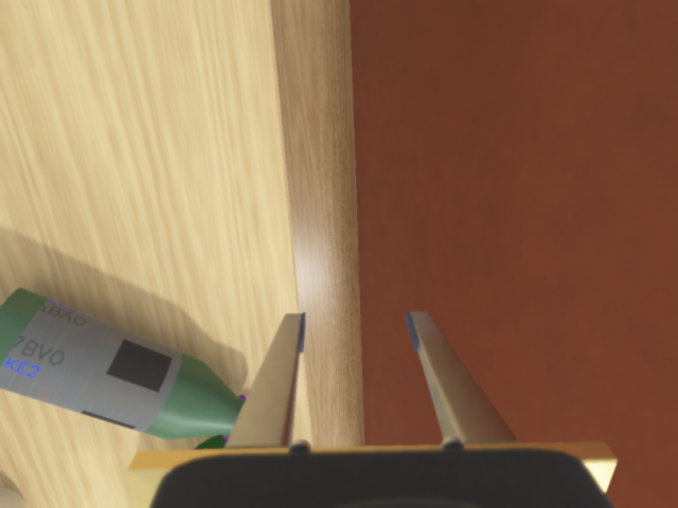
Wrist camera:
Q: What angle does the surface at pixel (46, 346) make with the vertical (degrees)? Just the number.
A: 51
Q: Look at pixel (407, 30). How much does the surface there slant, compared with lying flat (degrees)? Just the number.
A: 90
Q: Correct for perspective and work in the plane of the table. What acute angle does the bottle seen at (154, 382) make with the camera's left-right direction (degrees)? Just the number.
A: 36
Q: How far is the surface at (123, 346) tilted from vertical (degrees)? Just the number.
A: 17
